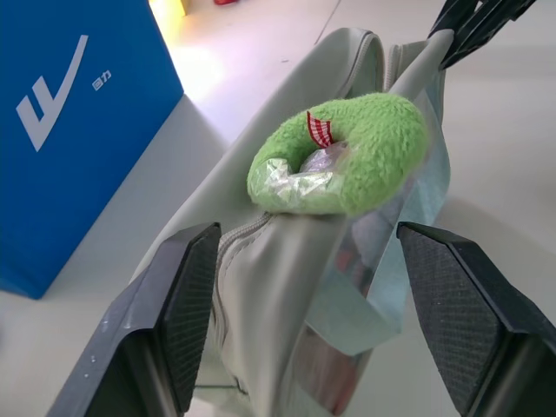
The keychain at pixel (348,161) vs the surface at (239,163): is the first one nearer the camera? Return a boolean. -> True
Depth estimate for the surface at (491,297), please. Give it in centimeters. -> Approximately 6.4 cm
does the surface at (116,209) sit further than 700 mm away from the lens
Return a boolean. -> False
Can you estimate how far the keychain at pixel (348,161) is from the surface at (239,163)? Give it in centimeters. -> Approximately 6.8 cm
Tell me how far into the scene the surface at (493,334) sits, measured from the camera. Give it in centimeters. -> Approximately 6.1 cm
